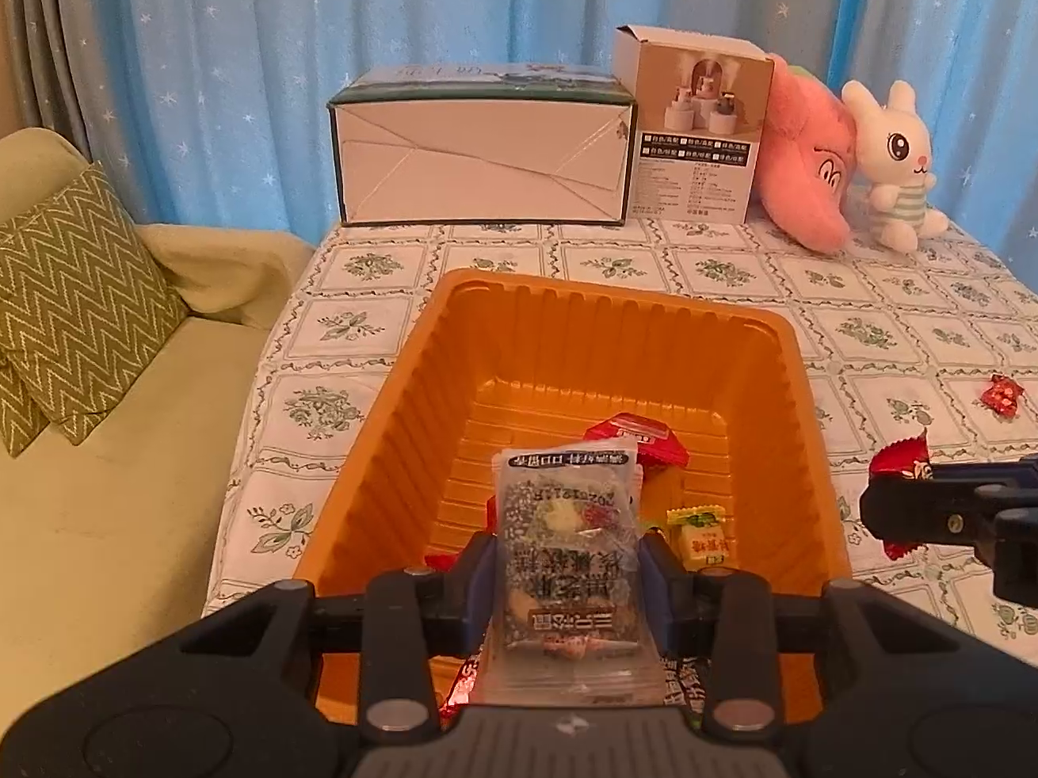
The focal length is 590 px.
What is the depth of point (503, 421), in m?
0.350
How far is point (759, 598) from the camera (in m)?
0.090
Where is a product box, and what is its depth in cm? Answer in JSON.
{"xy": [429, 142], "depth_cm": 47.6}
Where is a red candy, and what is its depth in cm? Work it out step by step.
Position in the image: (658, 446)
Opposite edges: (604, 422), (688, 460)
Span in pixels = √((688 - 604)² + (460 - 422)²) = 92 px
True span ≈ 4.6 cm
Distance from the camera = focal length × true span / span in pixels = 590 × 4.6 / 92 = 29.5 cm
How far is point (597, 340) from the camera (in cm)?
35.5
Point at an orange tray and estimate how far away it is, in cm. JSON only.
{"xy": [505, 360], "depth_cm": 36.5}
